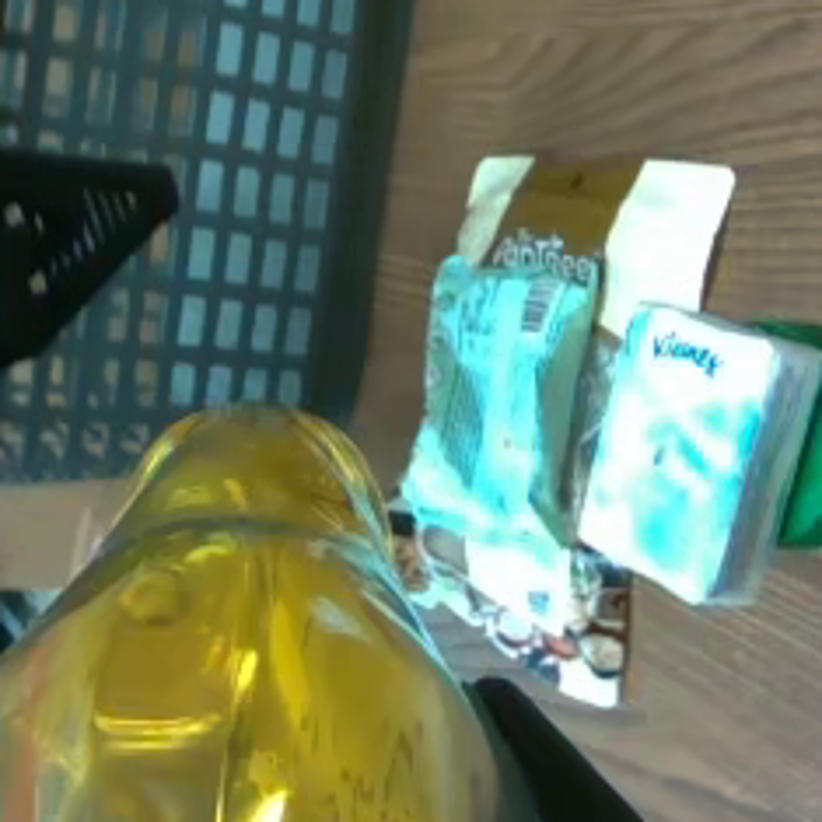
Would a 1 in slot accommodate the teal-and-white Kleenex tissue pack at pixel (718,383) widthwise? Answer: No.
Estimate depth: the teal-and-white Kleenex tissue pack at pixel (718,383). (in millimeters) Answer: 307 mm.
